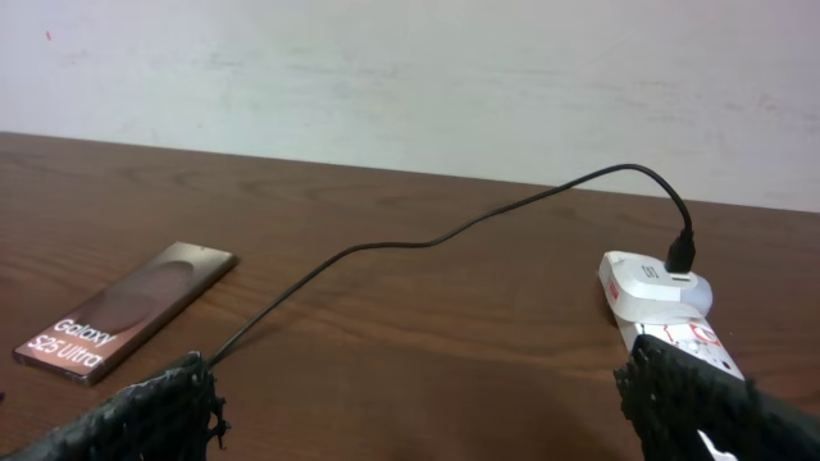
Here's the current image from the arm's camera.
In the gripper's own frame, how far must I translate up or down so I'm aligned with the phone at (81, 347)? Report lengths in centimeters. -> down 13.8
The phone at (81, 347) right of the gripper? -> No
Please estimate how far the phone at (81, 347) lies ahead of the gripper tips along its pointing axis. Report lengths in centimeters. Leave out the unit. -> 17.0
